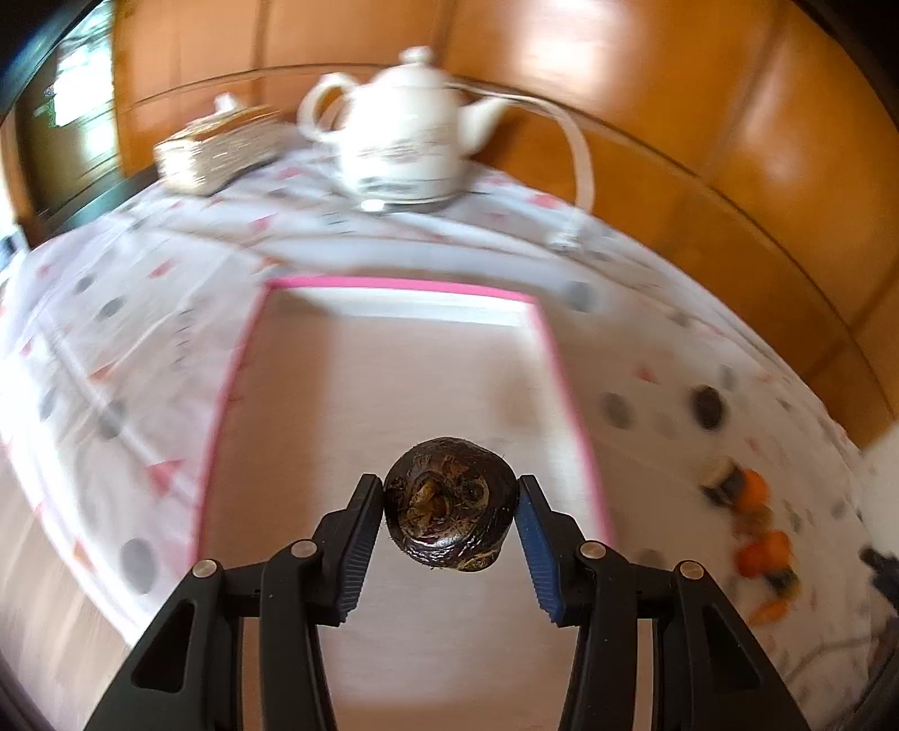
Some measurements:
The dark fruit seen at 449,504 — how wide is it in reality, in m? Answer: Approximately 0.045m
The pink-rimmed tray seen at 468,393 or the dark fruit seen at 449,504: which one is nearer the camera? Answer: The dark fruit
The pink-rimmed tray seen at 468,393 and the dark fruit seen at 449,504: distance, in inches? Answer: Approximately 4.6in
